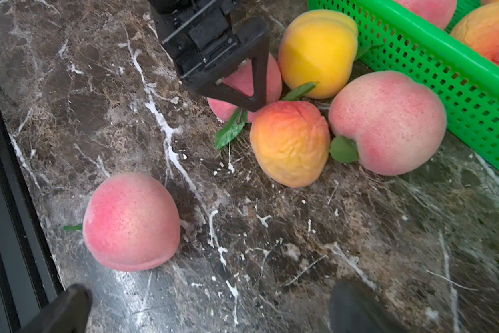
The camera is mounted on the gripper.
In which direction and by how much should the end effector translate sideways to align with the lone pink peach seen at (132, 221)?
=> Left 2.4 in
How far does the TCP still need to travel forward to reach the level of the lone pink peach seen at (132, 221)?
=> About 3.6 in
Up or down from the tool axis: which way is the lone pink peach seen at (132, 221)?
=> Down
